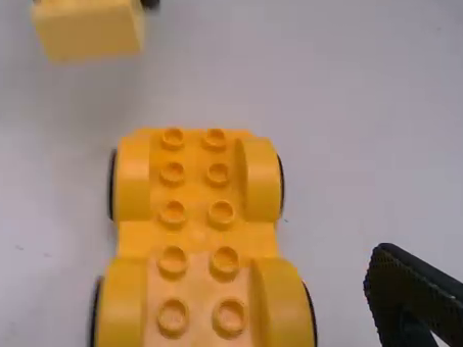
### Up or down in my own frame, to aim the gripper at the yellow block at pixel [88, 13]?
up

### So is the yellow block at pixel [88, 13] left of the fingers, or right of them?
left

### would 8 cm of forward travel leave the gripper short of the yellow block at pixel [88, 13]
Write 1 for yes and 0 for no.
0

